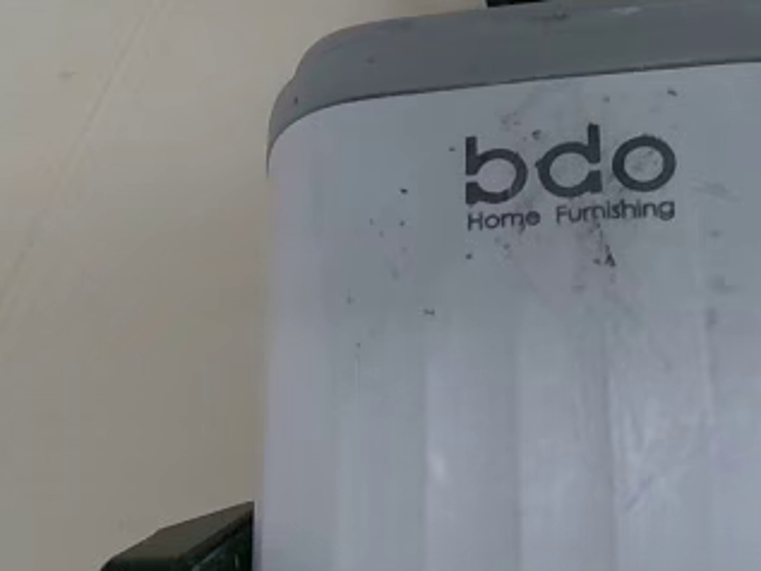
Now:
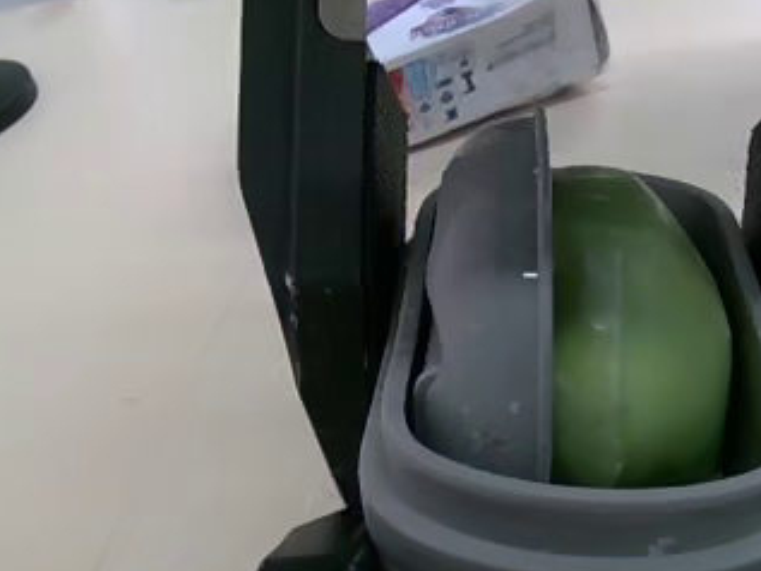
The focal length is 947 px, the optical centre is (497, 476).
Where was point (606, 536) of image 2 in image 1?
moved
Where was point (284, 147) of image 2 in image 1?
moved
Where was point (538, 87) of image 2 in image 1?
out of view
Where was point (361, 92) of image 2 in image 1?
moved
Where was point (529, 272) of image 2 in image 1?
moved
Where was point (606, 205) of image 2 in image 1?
moved
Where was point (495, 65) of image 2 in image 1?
out of view
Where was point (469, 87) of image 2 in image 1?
out of view
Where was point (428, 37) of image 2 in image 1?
out of view
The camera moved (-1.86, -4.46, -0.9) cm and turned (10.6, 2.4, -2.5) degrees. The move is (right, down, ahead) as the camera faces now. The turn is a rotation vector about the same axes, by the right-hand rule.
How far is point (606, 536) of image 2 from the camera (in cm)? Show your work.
Match in image 1: it moved, so can't triangulate
Depth by eye ≈ 7.2 cm
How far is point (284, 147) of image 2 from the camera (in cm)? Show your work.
Match in image 1: it moved, so can't triangulate
Depth by eye ≈ 9.6 cm
